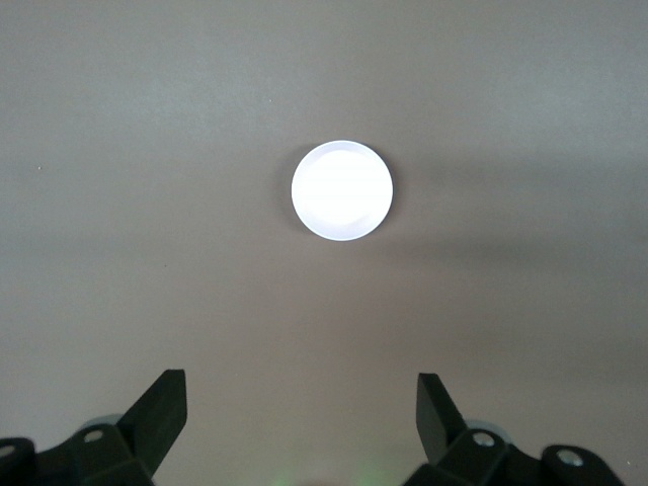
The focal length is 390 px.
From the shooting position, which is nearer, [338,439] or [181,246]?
[181,246]

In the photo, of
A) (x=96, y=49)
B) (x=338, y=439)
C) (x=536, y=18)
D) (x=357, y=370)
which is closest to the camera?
(x=536, y=18)

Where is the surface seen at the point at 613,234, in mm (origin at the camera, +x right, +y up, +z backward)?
(373, 17, -507)

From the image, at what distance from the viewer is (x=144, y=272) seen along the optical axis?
559 mm

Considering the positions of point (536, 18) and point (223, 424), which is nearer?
point (536, 18)

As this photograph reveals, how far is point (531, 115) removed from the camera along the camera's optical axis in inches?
18.65

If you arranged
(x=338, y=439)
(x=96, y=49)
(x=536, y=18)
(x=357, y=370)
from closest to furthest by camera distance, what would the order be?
(x=536, y=18), (x=96, y=49), (x=357, y=370), (x=338, y=439)

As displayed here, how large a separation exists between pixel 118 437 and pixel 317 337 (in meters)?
0.473

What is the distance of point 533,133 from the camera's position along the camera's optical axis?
479 millimetres

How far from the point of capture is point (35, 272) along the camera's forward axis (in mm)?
567

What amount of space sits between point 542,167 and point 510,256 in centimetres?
12.0

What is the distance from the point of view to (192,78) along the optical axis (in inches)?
18.99

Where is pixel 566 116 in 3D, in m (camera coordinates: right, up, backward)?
(0.290, 0.158, -0.472)

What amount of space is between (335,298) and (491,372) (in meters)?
0.255

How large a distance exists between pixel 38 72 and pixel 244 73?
0.262 meters

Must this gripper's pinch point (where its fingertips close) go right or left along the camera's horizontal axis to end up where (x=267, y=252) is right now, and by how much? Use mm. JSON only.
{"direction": "left", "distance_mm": 71}

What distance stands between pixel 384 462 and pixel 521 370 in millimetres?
262

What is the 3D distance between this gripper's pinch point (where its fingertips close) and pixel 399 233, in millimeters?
384

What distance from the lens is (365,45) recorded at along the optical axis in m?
0.462

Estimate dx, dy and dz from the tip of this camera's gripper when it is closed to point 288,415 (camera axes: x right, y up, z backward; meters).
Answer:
(-0.051, -0.202, -0.450)

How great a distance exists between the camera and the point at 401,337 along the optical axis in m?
0.565

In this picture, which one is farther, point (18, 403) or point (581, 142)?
point (18, 403)

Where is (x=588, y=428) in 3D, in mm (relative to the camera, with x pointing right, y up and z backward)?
(396, -275, -588)

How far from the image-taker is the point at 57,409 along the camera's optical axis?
0.635 m

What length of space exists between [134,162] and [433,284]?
1.424 ft

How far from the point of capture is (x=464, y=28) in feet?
1.480

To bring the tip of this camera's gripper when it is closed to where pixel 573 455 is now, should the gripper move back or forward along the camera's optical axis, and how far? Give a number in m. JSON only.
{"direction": "back", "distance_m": 0.067}
